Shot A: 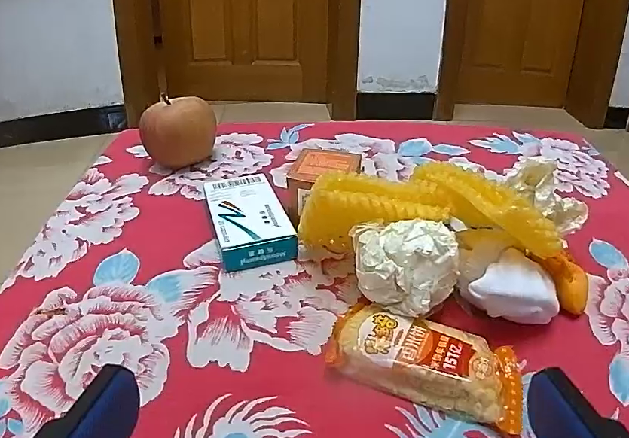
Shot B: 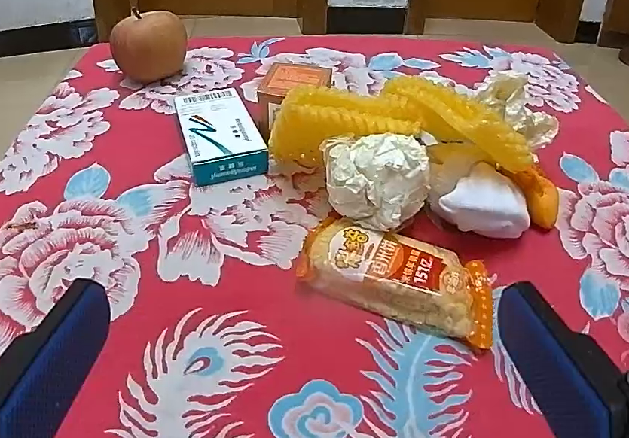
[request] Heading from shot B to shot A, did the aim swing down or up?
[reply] Up.
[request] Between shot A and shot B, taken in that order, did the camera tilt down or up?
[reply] Down.
